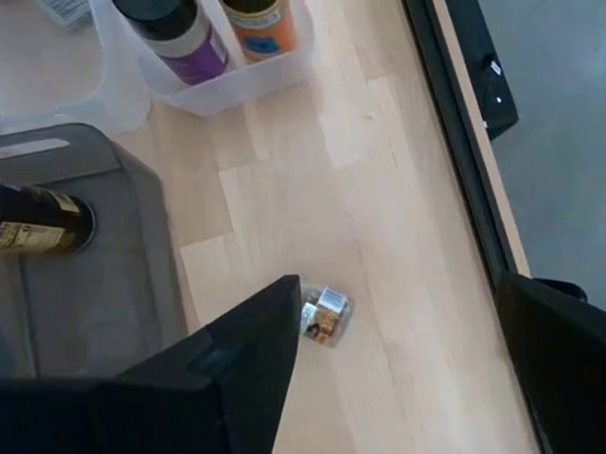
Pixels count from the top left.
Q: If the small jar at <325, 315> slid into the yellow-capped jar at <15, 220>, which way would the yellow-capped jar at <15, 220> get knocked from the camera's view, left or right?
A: left
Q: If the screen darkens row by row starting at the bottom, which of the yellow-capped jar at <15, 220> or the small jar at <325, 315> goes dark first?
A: the small jar
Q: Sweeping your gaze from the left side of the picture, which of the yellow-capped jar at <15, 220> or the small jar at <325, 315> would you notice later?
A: the small jar
